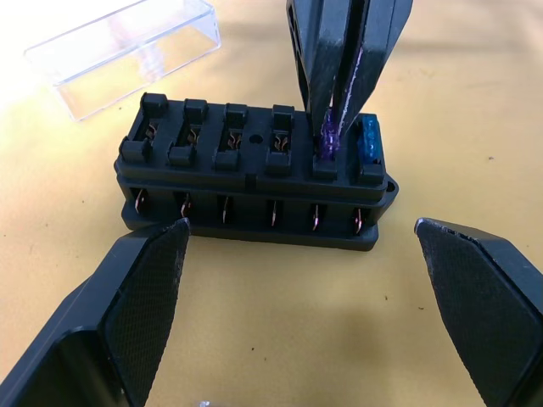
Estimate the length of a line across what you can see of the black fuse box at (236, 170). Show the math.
Real size ≈ 10.9 cm
Edge pixels: (117, 159), (397, 185)
Size in pixels = √((397 - 117)² + (185 - 159)²) = 281 px
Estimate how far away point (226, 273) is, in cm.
12.6
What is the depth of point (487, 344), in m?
0.069
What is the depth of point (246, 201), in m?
0.122
